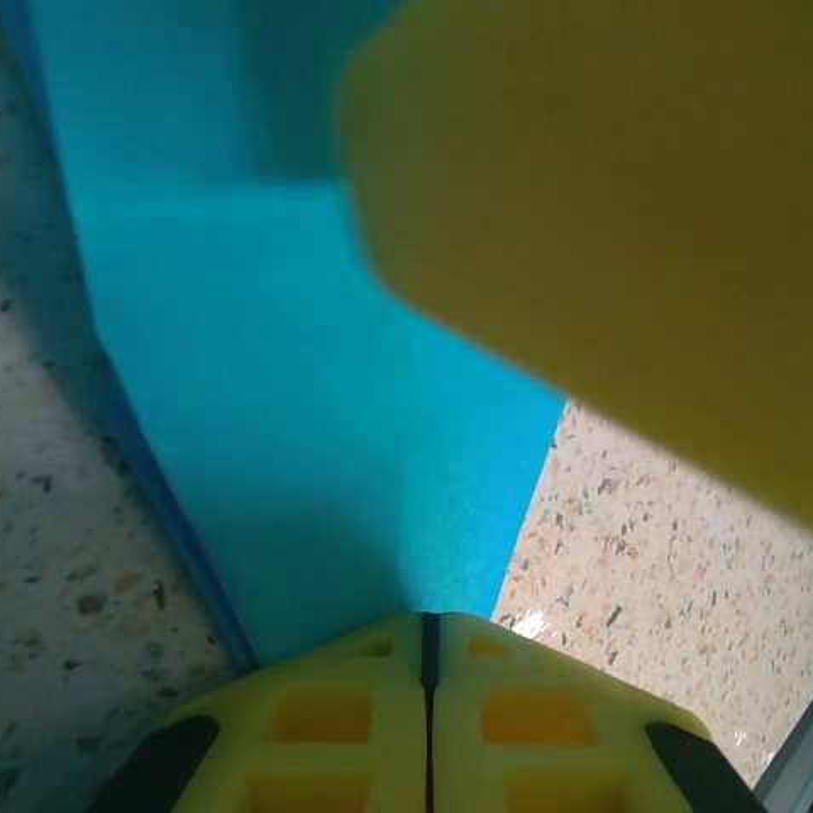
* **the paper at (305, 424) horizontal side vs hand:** left
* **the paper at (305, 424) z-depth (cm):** 7.4
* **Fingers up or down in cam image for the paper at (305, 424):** up
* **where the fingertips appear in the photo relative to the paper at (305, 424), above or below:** below
